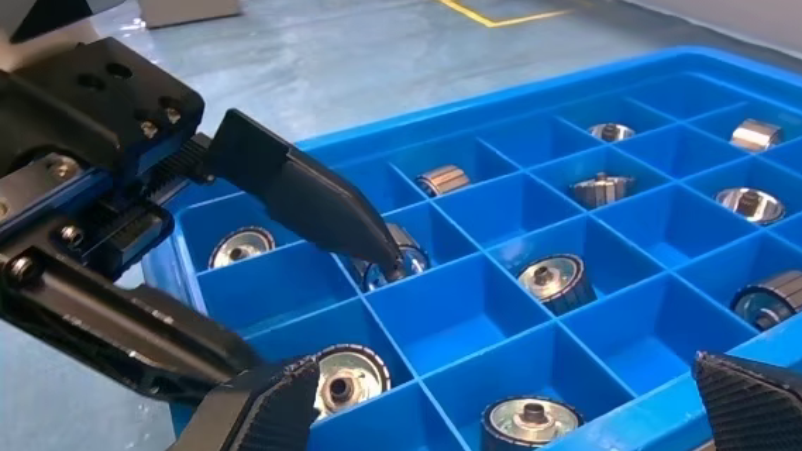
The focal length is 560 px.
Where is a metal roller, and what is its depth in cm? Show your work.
Pixel: (517, 423)
Edges: (482, 442), (562, 403)
Size in pixels = √((562 - 482)² + (442 - 403)²) = 89 px
Physical size ≈ 3.2 cm
Distance from the camera = focal length · physical size / size in pixels = 560 · 3.2 / 89 = 20.1 cm
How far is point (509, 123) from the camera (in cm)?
34.1
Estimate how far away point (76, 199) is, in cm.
13.6
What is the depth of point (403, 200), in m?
0.31
